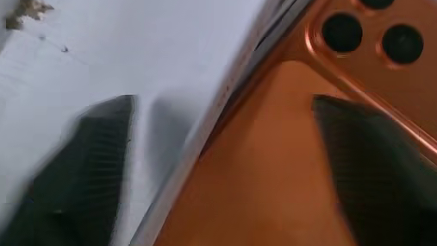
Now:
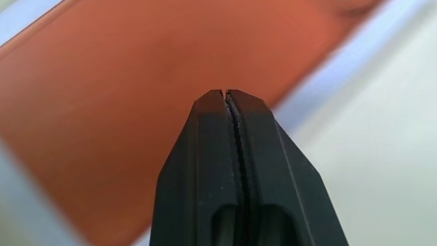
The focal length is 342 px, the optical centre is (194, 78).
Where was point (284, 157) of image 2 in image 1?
on the gripper
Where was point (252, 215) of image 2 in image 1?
on the gripper
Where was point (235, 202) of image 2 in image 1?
on the gripper
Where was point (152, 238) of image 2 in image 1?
on the gripper
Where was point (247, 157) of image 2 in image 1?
on the gripper
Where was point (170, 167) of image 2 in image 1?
on the gripper
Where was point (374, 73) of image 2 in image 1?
out of view
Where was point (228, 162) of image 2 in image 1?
on the gripper
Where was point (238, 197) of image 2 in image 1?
on the gripper
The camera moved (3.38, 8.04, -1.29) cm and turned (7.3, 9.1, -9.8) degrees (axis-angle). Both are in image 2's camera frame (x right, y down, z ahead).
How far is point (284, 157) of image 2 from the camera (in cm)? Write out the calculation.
Same point in image 1: it moves with the camera, so can't triangulate
Estimated depth ≈ 6.7 cm
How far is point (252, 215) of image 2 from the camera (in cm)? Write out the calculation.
Same point in image 1: it moves with the camera, so can't triangulate
Estimated depth ≈ 6.0 cm
